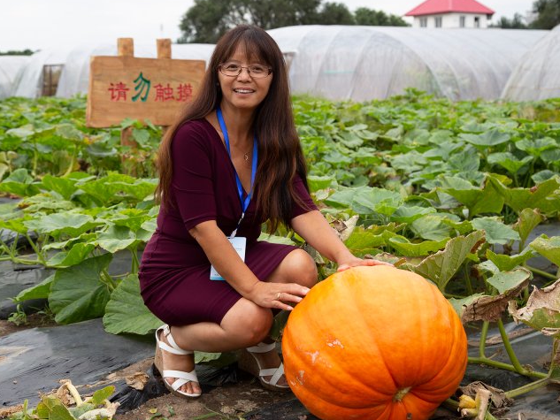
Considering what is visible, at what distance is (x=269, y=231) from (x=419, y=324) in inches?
31.9

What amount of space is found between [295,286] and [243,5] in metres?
37.7

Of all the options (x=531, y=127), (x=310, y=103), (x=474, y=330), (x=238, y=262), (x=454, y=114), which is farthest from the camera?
(x=310, y=103)

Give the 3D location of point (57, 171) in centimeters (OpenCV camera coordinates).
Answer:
(-169, -30, 549)

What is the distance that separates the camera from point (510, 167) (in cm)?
395

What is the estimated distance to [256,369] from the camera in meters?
2.12

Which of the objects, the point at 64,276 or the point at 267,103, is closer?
the point at 267,103

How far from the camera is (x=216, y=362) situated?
222cm

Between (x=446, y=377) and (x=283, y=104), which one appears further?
(x=283, y=104)

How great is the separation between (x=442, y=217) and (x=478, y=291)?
307mm

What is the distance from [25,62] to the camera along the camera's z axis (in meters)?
25.2

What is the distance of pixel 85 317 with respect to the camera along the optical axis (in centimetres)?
266

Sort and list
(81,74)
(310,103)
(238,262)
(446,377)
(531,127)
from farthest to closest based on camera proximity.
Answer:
(81,74) → (310,103) → (531,127) → (238,262) → (446,377)

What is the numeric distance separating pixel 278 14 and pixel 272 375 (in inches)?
1454

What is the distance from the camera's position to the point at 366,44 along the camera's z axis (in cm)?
1503

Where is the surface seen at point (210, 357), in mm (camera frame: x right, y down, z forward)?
(-207, 443, 2163)

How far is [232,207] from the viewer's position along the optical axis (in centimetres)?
206

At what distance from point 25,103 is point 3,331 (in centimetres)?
1134

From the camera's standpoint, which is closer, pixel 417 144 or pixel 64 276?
pixel 64 276

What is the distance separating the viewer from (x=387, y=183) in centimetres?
423

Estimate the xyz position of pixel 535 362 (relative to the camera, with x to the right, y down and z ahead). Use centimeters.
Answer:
(74, 44, 209)

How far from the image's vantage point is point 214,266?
1976mm

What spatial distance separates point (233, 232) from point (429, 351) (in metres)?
0.74
